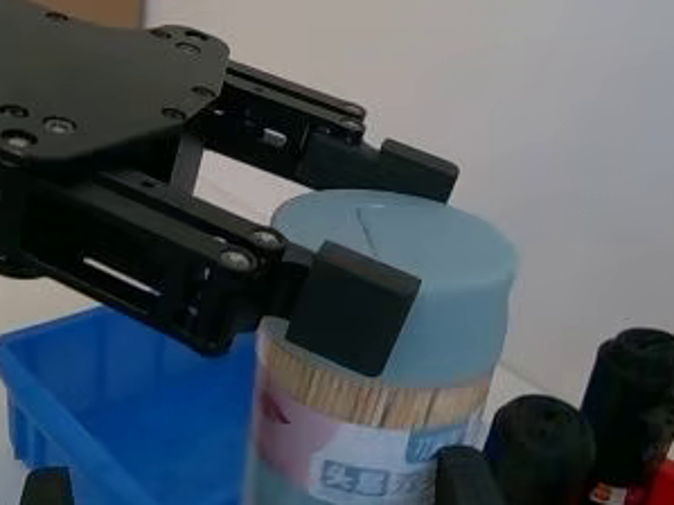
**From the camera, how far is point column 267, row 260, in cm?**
14.7

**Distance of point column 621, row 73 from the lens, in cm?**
55.9

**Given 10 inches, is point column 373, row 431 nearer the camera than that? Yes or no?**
yes

